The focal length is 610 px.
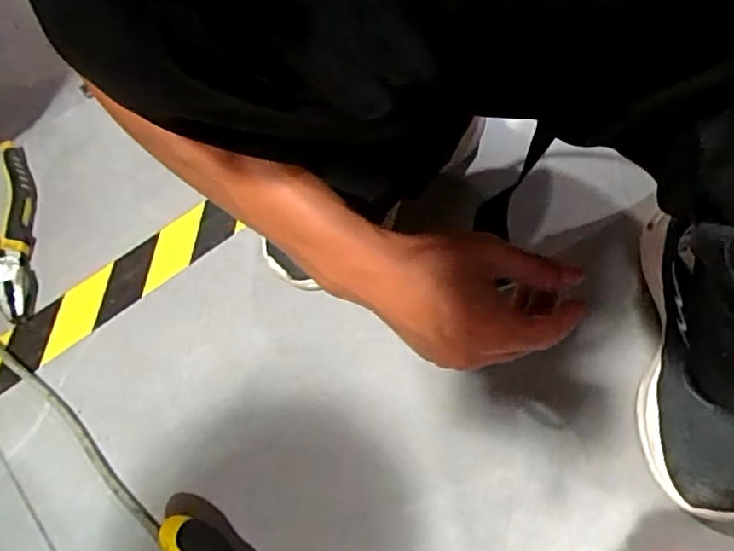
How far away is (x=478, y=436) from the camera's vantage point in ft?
1.574

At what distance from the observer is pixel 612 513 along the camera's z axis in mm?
453

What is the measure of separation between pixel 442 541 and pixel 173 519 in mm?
197

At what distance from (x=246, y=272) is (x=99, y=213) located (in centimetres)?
15.5

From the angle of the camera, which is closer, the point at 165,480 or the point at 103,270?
the point at 165,480

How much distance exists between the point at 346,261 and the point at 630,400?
29.7 cm

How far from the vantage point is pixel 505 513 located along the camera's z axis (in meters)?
0.455

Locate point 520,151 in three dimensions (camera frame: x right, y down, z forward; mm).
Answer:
(155, -125, 613)

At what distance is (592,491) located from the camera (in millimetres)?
461

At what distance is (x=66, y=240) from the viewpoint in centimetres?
56.0

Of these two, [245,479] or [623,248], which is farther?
[623,248]

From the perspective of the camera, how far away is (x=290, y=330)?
1.728ft

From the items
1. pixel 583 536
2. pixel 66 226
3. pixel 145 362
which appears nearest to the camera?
pixel 583 536

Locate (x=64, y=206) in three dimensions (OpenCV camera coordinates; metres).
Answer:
(-0.283, -0.064, 0.568)

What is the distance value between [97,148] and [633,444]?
547 mm

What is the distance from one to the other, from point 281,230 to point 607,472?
0.321 meters

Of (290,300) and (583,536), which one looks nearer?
(583,536)

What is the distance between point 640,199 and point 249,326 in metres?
0.374

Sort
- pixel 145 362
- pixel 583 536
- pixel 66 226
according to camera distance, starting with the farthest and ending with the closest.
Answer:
1. pixel 66 226
2. pixel 145 362
3. pixel 583 536

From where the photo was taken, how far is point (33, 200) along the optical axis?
56.6 cm

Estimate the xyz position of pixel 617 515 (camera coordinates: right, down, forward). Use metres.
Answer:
(0.187, 0.179, 0.452)

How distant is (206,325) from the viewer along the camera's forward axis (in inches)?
20.64

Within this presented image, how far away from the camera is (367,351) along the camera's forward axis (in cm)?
51.7
